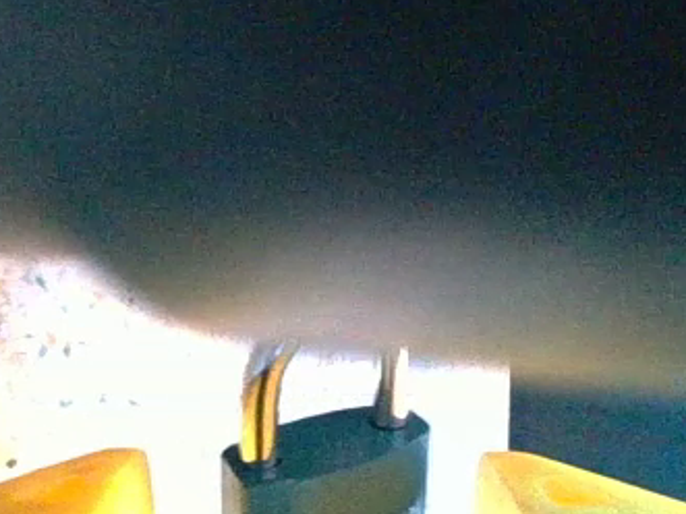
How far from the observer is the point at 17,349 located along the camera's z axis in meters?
0.100

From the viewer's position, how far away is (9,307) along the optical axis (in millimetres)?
98

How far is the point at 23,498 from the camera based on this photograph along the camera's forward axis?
77 millimetres

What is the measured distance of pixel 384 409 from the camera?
3.74 inches

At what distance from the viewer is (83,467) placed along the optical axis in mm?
84

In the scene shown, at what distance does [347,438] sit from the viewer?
0.093m

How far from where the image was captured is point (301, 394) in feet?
0.640

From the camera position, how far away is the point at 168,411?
0.451 ft
